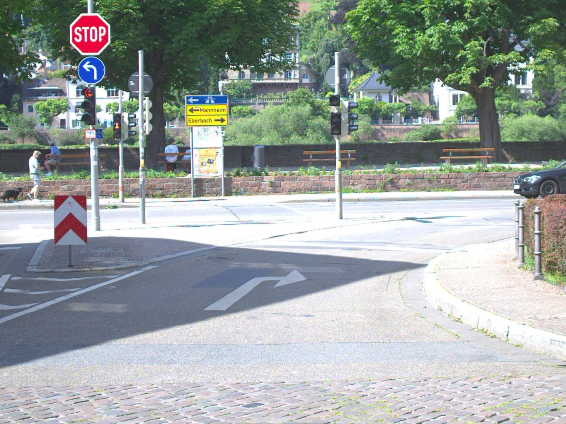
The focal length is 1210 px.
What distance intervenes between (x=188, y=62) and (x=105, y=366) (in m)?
40.6

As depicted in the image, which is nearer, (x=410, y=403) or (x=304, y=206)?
(x=410, y=403)

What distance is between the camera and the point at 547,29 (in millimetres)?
47491

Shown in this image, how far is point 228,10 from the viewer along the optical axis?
143ft

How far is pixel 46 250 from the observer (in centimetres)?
2274

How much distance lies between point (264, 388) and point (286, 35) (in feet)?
122

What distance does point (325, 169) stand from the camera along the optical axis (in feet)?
145

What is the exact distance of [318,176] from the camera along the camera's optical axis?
142 feet

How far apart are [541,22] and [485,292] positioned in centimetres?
3845

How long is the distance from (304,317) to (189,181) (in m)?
29.8

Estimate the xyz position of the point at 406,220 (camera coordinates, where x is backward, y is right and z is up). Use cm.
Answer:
(-2967, 302, -20)

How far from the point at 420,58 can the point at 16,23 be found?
53.6 ft

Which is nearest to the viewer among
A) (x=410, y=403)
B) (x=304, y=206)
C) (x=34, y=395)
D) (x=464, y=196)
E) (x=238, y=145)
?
(x=410, y=403)

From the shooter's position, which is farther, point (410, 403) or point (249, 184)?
point (249, 184)

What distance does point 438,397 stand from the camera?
8.43 m

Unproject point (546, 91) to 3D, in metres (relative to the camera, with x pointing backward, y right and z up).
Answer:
(-47.92, 10.40, 4.72)

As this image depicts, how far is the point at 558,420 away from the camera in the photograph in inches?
301

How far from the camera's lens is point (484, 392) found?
8.60 meters

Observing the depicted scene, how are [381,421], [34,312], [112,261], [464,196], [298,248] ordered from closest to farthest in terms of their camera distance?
[381,421] → [34,312] → [112,261] → [298,248] → [464,196]

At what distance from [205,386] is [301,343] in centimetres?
228

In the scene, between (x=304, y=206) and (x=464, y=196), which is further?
(x=464, y=196)

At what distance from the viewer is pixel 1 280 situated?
56.7 feet

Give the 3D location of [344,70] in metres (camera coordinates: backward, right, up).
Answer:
(-29.91, 1.52, 3.48)
